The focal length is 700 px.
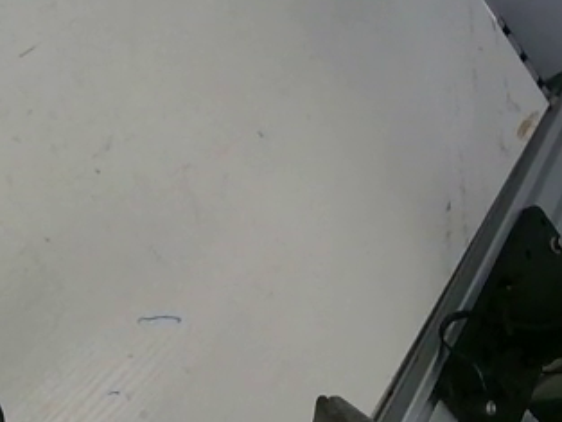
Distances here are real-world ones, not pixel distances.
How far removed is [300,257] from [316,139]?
82 millimetres

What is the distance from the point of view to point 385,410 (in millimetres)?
415

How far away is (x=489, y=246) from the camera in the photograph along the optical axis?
1.734 feet

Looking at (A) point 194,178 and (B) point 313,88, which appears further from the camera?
(B) point 313,88

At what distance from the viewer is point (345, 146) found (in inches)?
18.27

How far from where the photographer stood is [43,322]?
0.297 metres

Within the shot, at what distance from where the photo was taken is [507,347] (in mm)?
478

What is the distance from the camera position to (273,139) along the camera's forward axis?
42.4 centimetres

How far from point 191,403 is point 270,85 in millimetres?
201

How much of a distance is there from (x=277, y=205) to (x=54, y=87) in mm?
141

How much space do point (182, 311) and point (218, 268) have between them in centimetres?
3.4

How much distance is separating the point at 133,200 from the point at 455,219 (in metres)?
0.259

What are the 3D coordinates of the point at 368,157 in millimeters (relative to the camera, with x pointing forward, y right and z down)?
(476, 56, -34)

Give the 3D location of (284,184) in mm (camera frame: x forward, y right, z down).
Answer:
(418, 1, -15)

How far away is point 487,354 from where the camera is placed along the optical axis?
1.529ft

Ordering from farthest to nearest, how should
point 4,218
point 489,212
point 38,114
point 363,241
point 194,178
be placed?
point 489,212 > point 363,241 > point 194,178 > point 38,114 > point 4,218

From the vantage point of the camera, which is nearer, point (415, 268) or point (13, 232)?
point (13, 232)

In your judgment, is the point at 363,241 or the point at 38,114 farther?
the point at 363,241

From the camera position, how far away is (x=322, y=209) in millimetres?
433

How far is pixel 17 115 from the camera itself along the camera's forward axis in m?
0.320

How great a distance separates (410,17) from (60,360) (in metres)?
0.385

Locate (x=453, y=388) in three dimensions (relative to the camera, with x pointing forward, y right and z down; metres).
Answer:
(0.442, 0.107, 0.111)

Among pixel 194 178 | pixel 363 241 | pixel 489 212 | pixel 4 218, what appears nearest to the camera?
pixel 4 218
